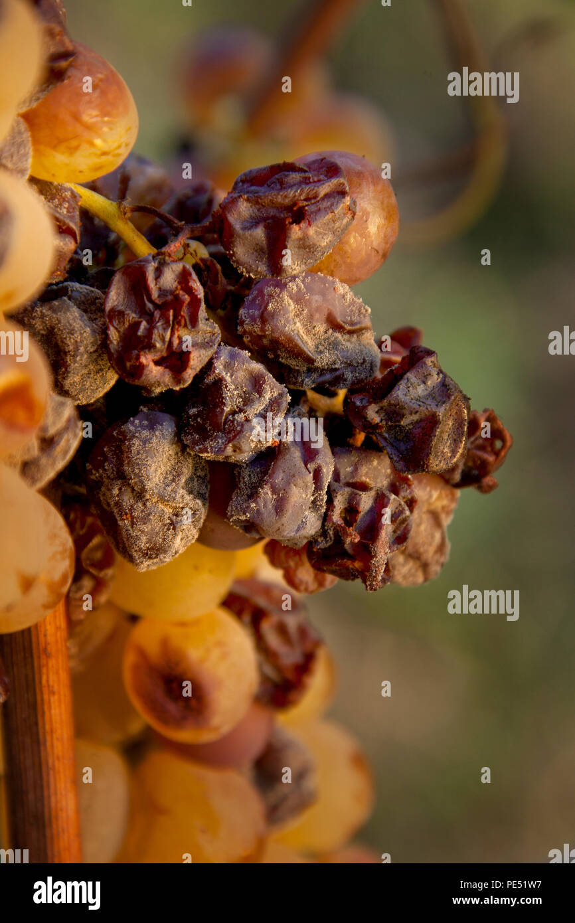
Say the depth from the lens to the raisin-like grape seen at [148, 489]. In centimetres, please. 9.8 centimetres
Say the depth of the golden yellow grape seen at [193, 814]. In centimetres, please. 13.3 centimetres
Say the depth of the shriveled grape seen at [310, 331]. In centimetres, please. 9.9 centimetres
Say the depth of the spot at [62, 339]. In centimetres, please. 9.5 centimetres
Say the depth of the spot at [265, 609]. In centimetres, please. 13.3 centimetres
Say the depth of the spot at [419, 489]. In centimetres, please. 10.9 centimetres
